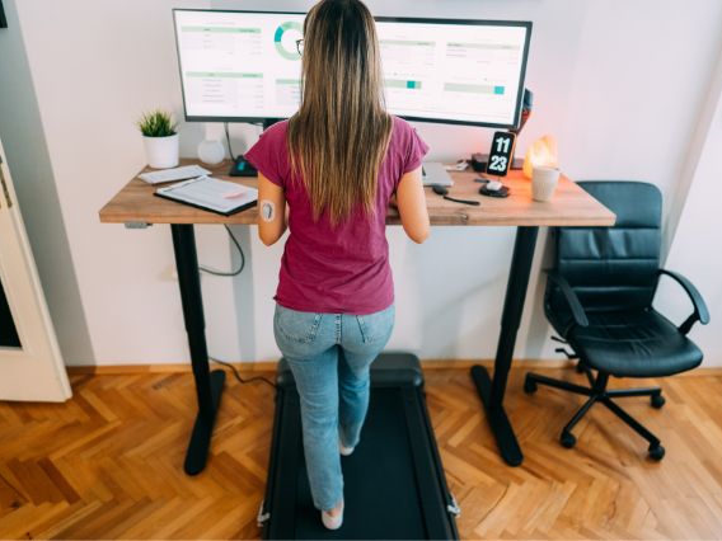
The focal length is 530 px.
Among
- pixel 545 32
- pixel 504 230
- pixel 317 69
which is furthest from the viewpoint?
pixel 504 230

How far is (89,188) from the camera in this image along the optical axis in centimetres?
211

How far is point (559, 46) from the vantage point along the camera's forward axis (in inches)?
77.4

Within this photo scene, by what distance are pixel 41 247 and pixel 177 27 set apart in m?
1.14

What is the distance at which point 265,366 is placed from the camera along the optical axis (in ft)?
8.35

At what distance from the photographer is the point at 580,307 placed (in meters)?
1.95

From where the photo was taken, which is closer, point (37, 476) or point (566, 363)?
point (37, 476)

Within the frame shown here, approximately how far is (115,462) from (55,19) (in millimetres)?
1621

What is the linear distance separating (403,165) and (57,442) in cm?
182

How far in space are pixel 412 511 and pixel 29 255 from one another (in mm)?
1685

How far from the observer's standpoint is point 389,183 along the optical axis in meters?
1.25

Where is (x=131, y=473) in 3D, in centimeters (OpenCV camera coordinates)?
(-86, 76, 199)

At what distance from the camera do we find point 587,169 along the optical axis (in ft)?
7.18

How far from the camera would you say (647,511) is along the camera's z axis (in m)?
1.90

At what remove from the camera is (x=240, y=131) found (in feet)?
6.69

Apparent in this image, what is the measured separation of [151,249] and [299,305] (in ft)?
3.80

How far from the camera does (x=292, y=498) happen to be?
1796mm

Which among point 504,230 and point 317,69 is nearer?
point 317,69

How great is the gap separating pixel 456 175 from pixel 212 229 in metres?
1.02

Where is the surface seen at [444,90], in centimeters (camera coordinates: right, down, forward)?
(29, -62, 182)

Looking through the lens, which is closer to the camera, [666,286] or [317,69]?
[317,69]

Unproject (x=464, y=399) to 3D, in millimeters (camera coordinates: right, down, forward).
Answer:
(474, 590, 2413)

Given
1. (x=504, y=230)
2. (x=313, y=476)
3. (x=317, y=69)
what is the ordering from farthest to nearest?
(x=504, y=230), (x=313, y=476), (x=317, y=69)
